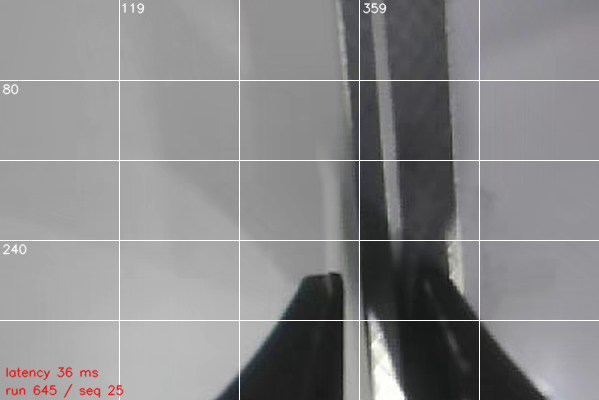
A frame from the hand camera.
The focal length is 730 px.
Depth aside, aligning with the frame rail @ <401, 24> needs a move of 3 mm to the right and 50 mm up.
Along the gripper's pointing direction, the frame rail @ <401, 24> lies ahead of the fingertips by 18 mm.
